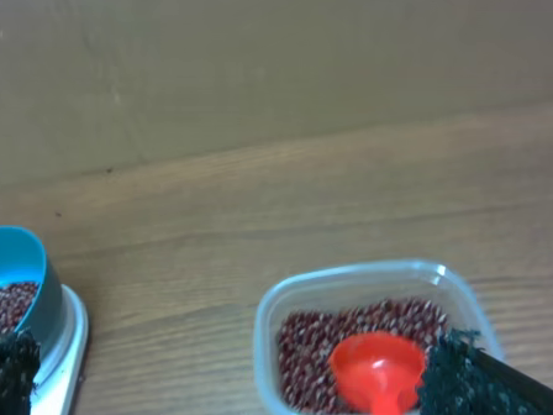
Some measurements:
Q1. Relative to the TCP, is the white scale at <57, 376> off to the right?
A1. nope

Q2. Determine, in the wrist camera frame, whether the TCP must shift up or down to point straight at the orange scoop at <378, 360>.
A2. down

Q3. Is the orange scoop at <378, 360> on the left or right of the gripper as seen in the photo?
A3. right

